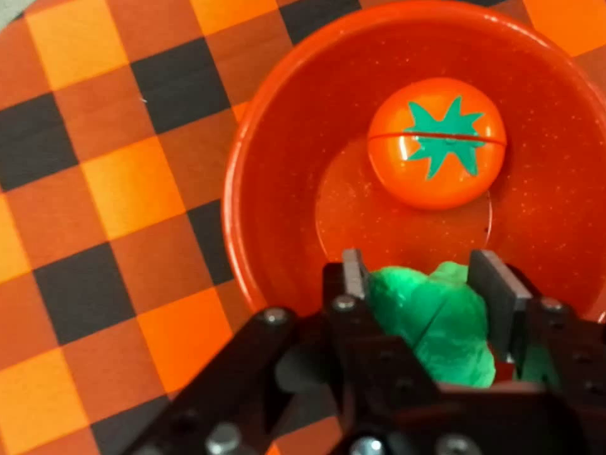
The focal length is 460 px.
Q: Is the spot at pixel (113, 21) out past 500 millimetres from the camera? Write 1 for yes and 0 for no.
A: 0
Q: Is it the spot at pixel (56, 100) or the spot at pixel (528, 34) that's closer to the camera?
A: The spot at pixel (528, 34)
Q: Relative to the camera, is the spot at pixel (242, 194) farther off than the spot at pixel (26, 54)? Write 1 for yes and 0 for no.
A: 0
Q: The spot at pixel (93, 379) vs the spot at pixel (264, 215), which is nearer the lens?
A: The spot at pixel (264, 215)
